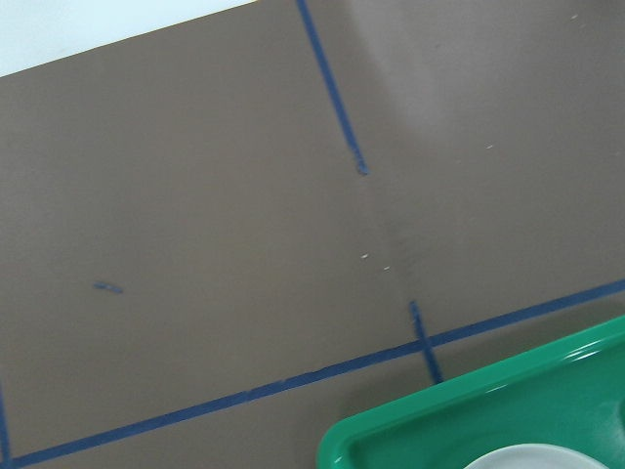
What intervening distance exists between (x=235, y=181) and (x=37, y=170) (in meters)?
0.21

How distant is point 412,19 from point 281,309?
13.14 inches

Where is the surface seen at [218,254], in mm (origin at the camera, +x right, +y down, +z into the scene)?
(-92, 18, 444)

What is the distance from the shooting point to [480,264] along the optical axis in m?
0.42

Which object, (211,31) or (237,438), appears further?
(211,31)

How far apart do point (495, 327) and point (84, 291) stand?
15.49 inches

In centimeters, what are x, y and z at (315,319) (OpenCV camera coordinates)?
(0.3, 7.8, 42.6)

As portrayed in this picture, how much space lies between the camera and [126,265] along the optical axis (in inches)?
17.66

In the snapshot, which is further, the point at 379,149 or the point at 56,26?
the point at 56,26

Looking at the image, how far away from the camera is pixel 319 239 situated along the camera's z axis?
0.44 m

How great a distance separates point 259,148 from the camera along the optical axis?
0.46 m

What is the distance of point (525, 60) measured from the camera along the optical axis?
464 mm

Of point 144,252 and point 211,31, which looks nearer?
point 144,252

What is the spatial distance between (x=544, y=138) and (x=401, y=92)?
0.15 m

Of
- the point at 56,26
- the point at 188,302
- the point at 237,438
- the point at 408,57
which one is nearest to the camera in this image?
the point at 237,438

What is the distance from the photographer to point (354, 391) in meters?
0.41

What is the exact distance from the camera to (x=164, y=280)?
443 mm

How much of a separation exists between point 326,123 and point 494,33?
7.89 inches

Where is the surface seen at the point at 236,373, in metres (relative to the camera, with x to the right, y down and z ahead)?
(-0.070, 0.127, 0.421)

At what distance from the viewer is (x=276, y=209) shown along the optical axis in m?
0.45

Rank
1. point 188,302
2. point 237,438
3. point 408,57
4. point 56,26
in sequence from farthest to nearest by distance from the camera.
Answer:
point 56,26 > point 408,57 > point 188,302 > point 237,438

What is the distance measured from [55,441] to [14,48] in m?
0.42

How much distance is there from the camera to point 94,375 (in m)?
0.43
